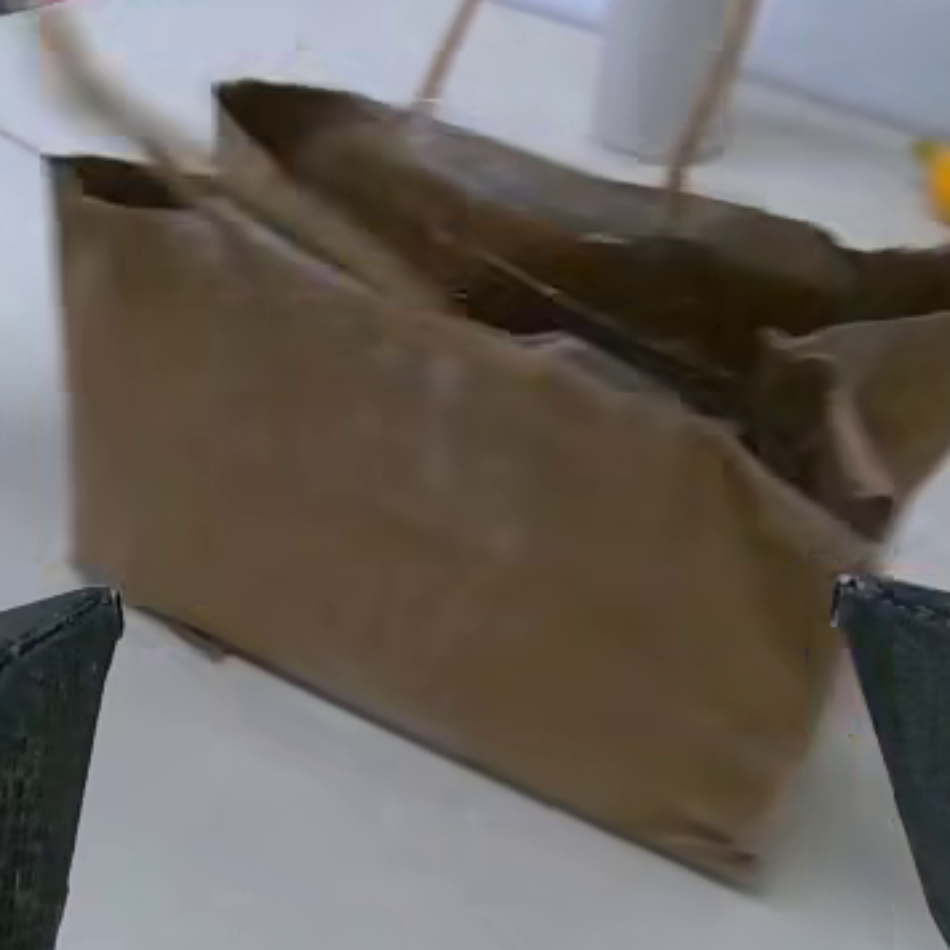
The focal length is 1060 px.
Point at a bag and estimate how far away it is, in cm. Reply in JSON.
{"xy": [537, 508], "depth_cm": 22.8}
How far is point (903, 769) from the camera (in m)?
0.091
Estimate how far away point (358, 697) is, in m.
0.287
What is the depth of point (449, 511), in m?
0.240
